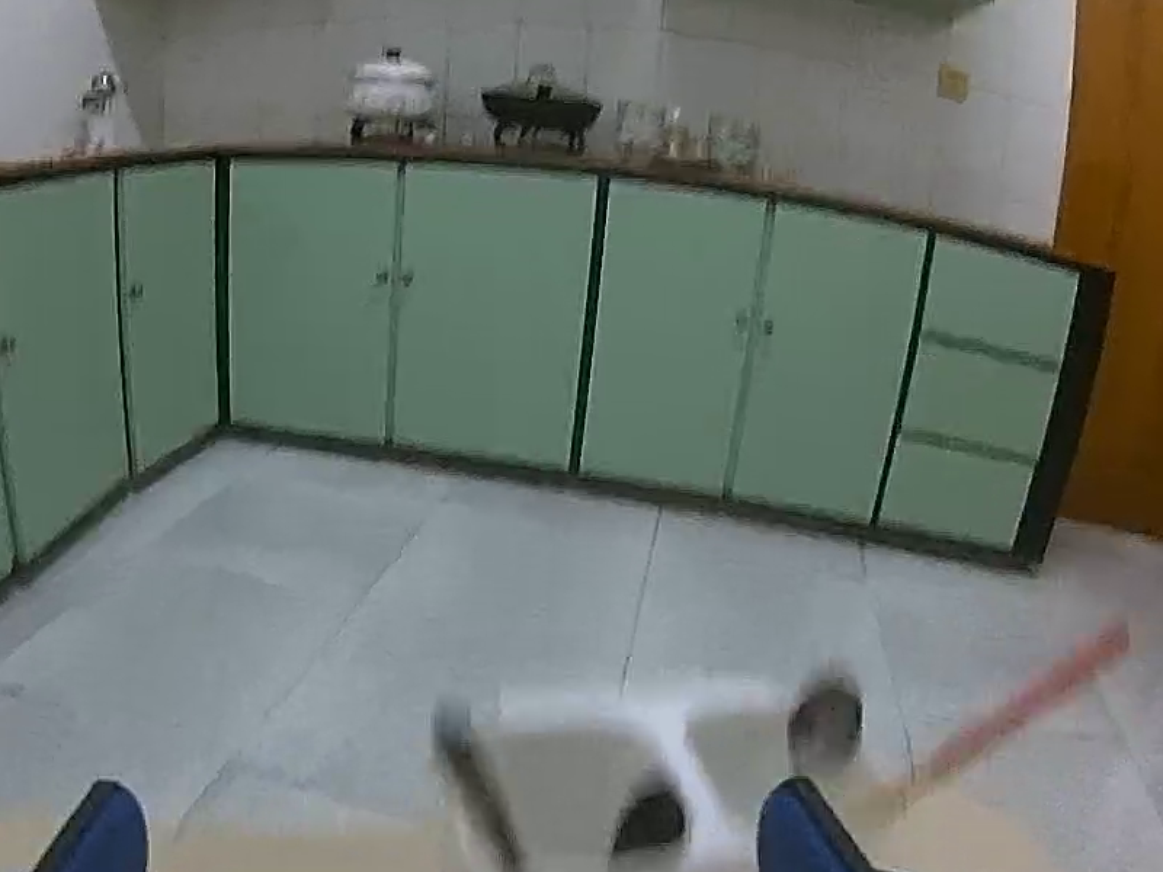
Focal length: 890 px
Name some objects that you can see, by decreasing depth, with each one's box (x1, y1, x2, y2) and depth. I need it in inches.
green kitchen cabinet: [228, 160, 398, 443], 81.0 in
green kitchen cabinet: [391, 164, 596, 469], 77.0 in
green kitchen cabinet: [580, 182, 766, 493], 74.5 in
green kitchen cabinet: [118, 163, 218, 471], 72.9 in
green kitchen cabinet: [731, 205, 927, 522], 72.0 in

